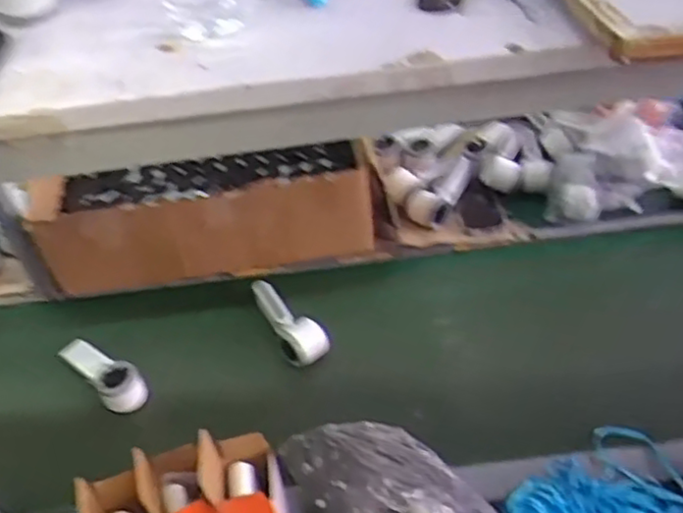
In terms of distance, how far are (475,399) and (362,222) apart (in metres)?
0.387

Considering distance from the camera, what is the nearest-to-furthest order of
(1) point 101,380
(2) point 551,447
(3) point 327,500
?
(3) point 327,500 < (1) point 101,380 < (2) point 551,447

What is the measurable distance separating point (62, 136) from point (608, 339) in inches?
42.07

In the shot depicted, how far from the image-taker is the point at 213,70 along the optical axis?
513 mm

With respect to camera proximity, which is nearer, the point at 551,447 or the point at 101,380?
the point at 101,380

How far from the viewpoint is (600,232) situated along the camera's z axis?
136.2 cm

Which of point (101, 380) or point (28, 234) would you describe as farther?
point (28, 234)

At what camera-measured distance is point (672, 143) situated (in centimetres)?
166.1

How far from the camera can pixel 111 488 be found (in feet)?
2.287

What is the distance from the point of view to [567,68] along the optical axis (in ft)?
1.706

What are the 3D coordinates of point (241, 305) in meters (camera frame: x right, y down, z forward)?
(-0.186, 0.091, 1.252)

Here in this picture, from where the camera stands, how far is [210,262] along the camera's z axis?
122.3 cm

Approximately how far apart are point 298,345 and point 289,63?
60.8 cm

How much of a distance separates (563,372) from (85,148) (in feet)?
3.304

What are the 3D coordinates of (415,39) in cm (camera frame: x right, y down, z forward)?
(6.4, -18.8, 58.9)

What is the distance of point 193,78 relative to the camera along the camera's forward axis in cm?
50.7

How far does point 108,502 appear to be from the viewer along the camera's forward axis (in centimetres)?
69.8

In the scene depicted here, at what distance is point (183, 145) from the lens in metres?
0.528

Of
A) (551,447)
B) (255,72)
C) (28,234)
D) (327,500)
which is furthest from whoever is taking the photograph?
(551,447)

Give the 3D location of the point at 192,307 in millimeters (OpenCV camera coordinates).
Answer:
(-279, 95, 1254)

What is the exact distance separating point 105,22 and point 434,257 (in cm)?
82.9

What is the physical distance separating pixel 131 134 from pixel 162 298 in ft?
2.522

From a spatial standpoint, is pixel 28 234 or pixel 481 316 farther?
pixel 481 316
